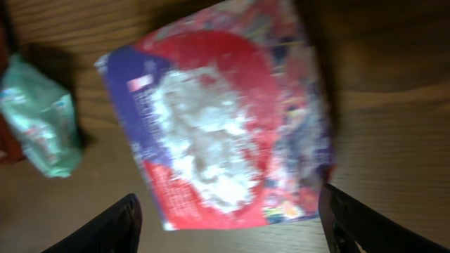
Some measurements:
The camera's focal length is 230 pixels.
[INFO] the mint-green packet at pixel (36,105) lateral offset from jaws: Left 16.1 centimetres
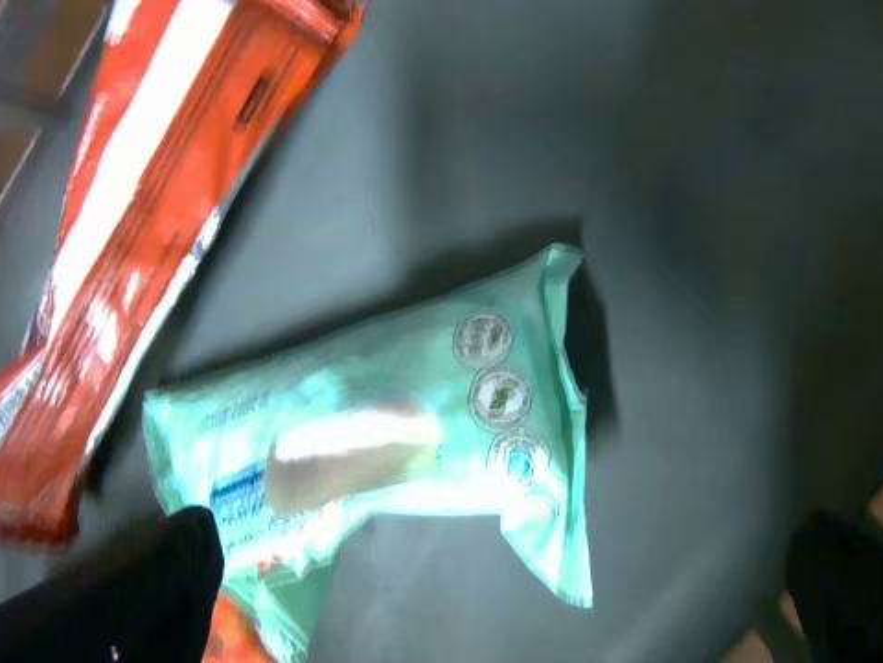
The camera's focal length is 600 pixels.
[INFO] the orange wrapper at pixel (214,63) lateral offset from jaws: Left 6.6 centimetres
